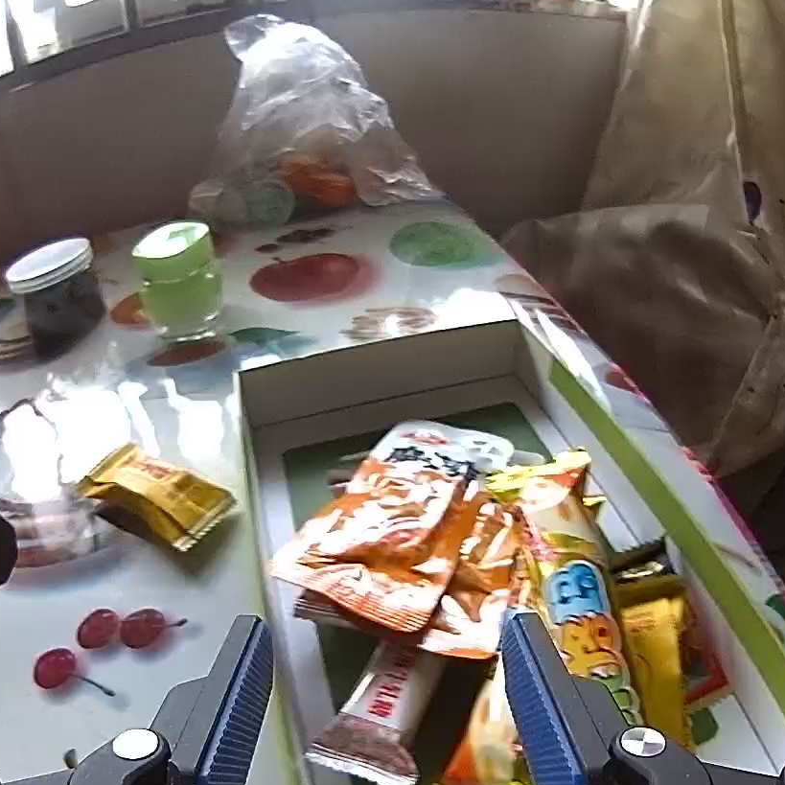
(1) Quick check: the yellow snack bar located at column 173, row 500 wider than 0.017 metres?
A) Yes
B) No
Solution: A
(2) What's the depth of the yellow snack bar located at column 173, row 500 in this frame?
A) 0.111 metres
B) 0.238 metres
Solution: B
